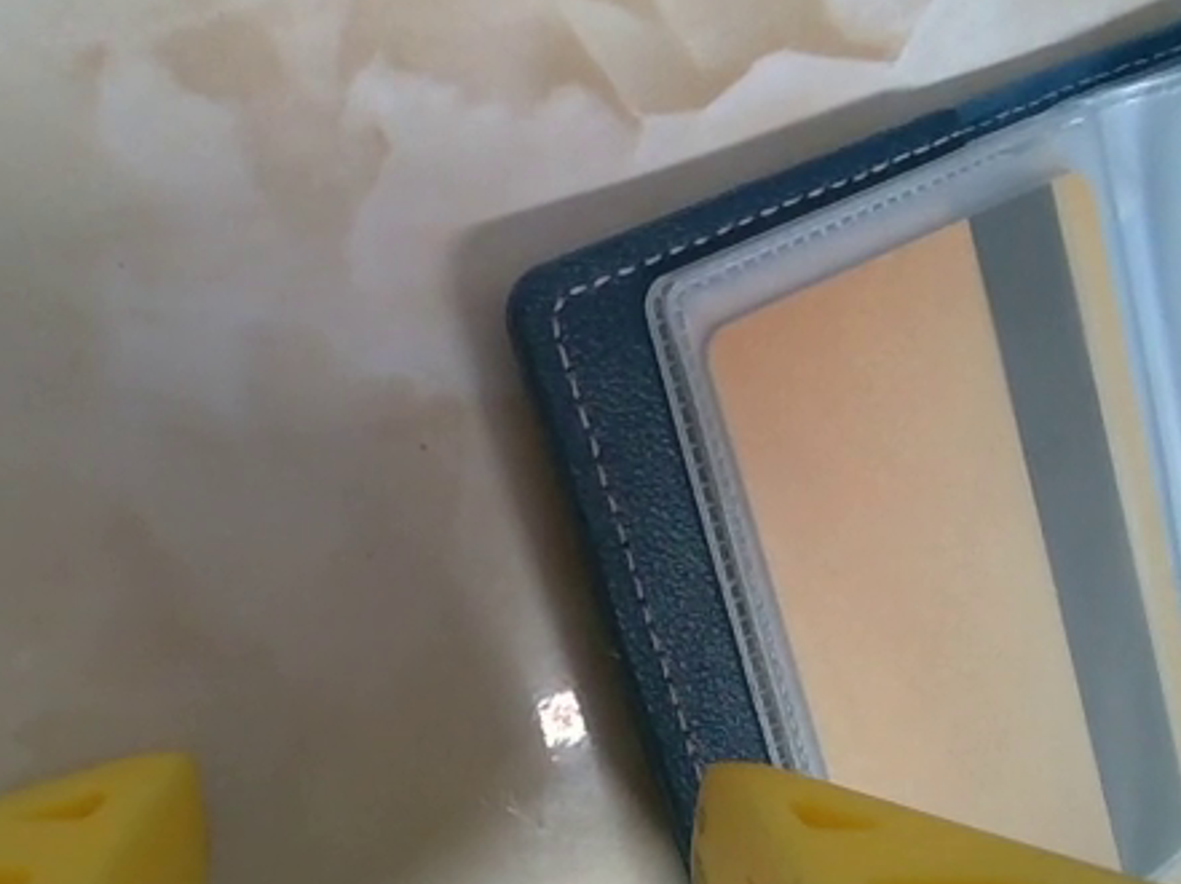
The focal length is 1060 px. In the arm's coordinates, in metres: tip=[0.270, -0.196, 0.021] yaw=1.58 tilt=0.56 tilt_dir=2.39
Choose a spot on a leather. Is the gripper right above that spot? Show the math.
Leather: at (579, 320)
Going straight down, the gripper lands at: (409, 770)
Gap right in the picture ≈ 0.012 m
Gap up in the picture ≈ 0.044 m
Picture right, in the arm's axes = (cos(yaw), sin(yaw)) = (cos(1.58), sin(1.58)) = (-0.009, 1.000)
Picture up, in the arm's axes = (-sin(yaw), cos(yaw)) = (-1.000, -0.009)
Move = gap right * picture right + gap up * picture up = 0.012 * (-0.009, 1.000) + 0.044 * (-1.000, -0.009) = (-0.044, 0.012) m
New position = tip + move = (0.270, -0.196) + (-0.044, 0.012) = (0.226, -0.184) m
Distance to move = sqrt((-0.044)^2 + 0.012^2) = 0.046 m
Lined up (within 0.02 m)? 0.046 >= 0.02, so no
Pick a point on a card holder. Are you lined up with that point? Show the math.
Card holder: at (930, 421)
Going straight down, the gripper lands at: (409, 770)
Gap right in the picture ≈ 0.054 m
Gap up in the picture ≈ 0.035 m
Picture right, in the arm's axes = (cos(yaw), sin(yaw)) = (cos(1.58), sin(1.58)) = (-0.009, 1.000)
Picture up, in the arm's axes = (-sin(yaw), cos(yaw)) = (-1.000, -0.009)
Move = gap right * picture right + gap up * picture up = 0.054 * (-0.009, 1.000) + 0.035 * (-1.000, -0.009) = (-0.035, 0.054) m
New position = tip + move = (0.270, -0.196) + (-0.035, 0.054) = (0.235, -0.142) m
Distance to move = sqrt((-0.035)^2 + 0.054^2) = 0.064 m
Lined up (within 0.02 m)? 0.064 >= 0.02, so no
